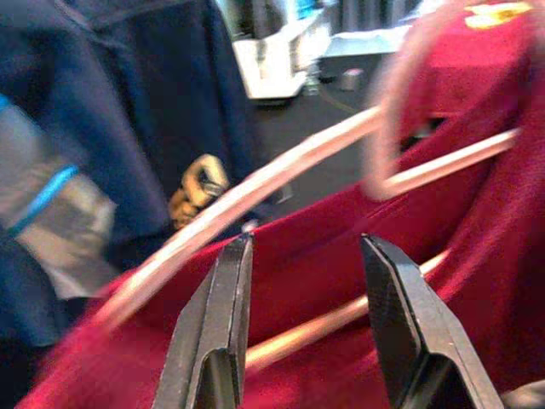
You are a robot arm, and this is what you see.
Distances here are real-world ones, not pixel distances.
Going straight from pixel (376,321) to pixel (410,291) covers 2 cm.
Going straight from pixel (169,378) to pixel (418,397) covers 5 cm.
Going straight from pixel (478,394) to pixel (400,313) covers 2 cm.
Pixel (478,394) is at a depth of 6 cm.
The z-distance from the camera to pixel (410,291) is 8 cm.
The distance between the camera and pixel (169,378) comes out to 6 cm.
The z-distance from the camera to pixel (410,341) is 7 cm.
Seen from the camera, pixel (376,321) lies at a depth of 9 cm.
